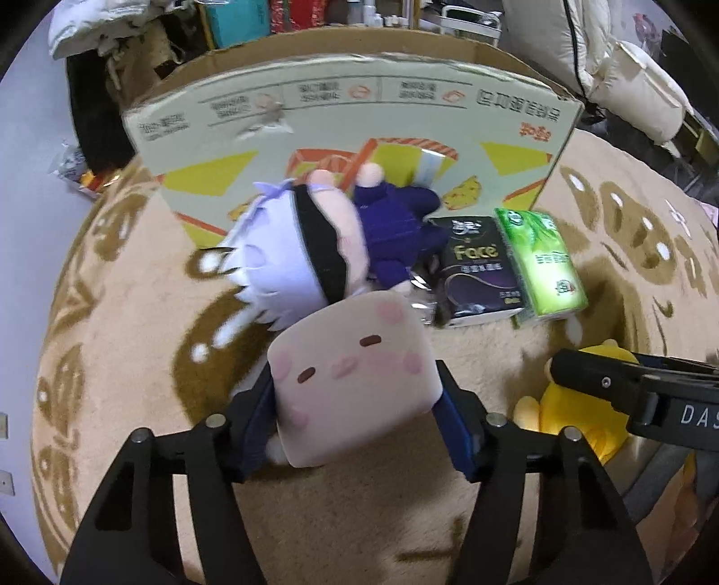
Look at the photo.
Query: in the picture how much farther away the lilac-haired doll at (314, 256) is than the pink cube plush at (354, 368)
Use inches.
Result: 1.2
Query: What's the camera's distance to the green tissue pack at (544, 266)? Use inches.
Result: 5.3
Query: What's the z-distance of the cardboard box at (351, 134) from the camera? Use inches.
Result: 4.5
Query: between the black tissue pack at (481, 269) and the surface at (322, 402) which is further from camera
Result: black tissue pack at (481, 269)
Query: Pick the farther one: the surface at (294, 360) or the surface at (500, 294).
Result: surface at (500, 294)
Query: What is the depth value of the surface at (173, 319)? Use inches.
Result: 6.1
